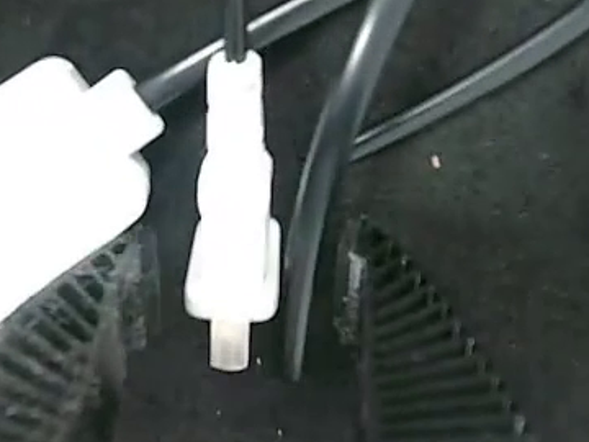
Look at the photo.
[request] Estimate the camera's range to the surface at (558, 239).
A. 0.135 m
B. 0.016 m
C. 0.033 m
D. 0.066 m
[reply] A. 0.135 m
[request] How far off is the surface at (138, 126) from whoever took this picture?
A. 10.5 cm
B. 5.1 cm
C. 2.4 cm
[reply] A. 10.5 cm
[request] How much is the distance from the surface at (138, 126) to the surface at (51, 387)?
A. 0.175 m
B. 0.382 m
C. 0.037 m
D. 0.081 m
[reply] C. 0.037 m
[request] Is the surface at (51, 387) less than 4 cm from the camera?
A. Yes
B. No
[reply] B. No
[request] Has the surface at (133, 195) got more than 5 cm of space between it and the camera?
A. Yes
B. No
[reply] A. Yes
